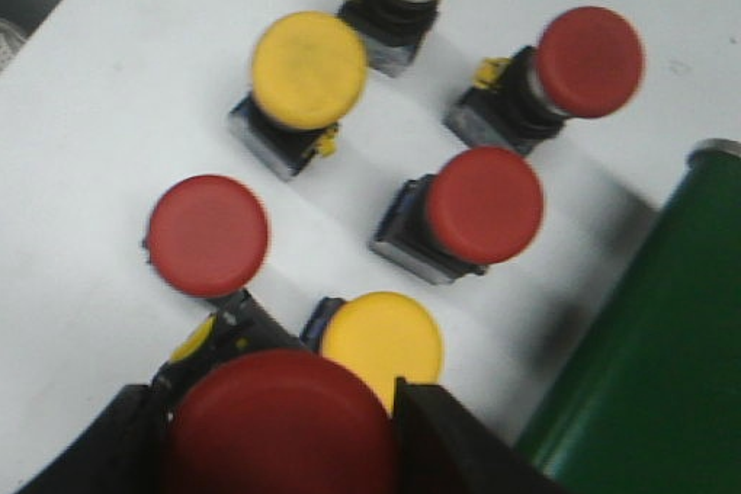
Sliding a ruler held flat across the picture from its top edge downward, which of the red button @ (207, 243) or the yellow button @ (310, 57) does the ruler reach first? The yellow button
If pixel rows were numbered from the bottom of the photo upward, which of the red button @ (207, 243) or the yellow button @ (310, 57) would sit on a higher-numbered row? The yellow button
